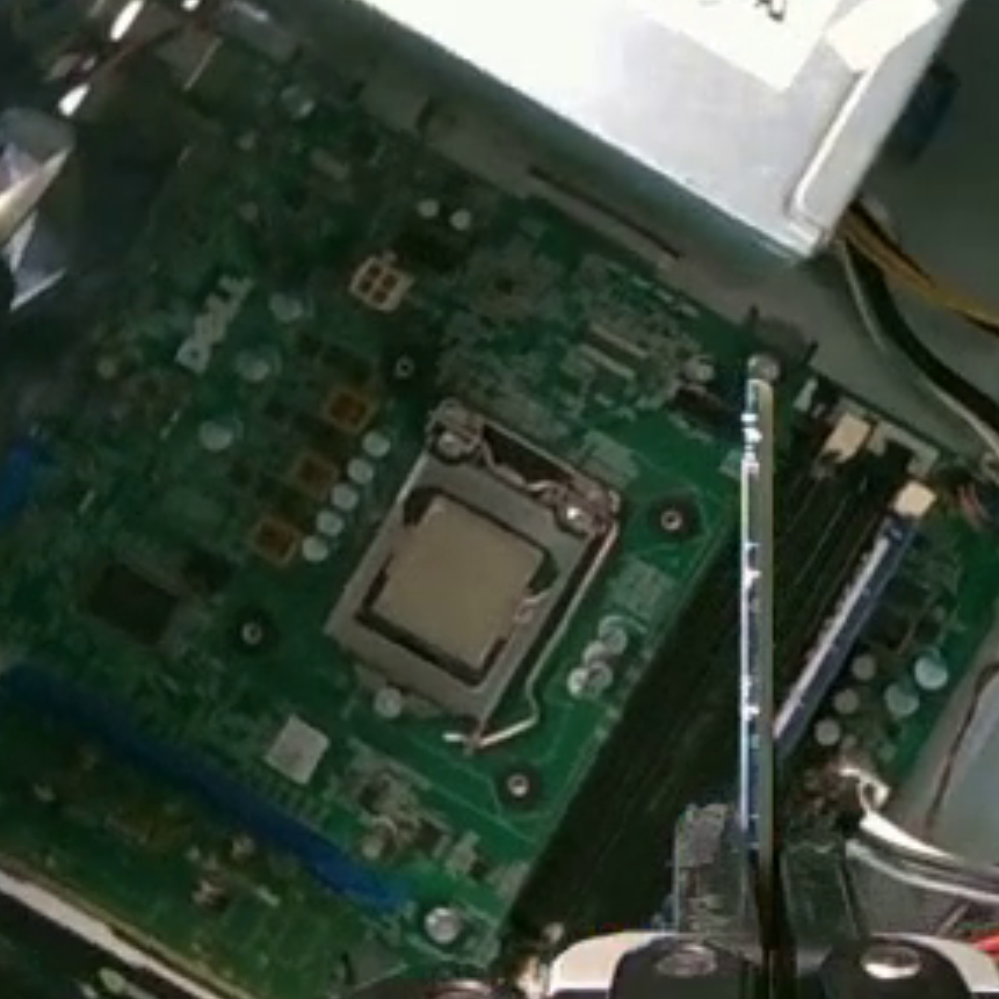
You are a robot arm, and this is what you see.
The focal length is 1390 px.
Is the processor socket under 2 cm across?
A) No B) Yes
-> A
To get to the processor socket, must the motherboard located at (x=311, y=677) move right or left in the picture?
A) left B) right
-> B
